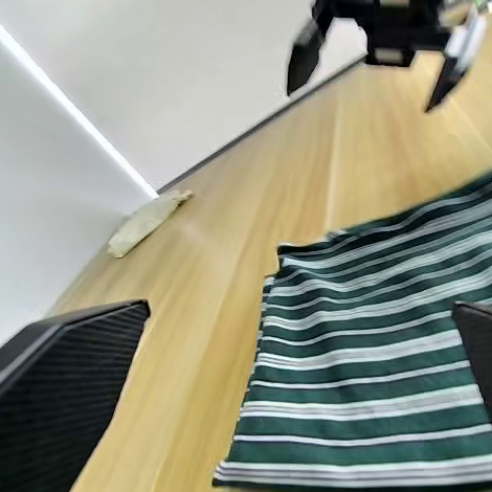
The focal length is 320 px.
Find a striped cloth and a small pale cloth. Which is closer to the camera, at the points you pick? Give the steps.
Striped cloth: pixel (363, 403), depth ≈ 18.8 cm
Small pale cloth: pixel (158, 209), depth ≈ 72.8 cm
Depths: 18.8 < 72.8
Closer: striped cloth
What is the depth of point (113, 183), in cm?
89.8
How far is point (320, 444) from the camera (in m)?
0.18
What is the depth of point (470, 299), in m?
0.20
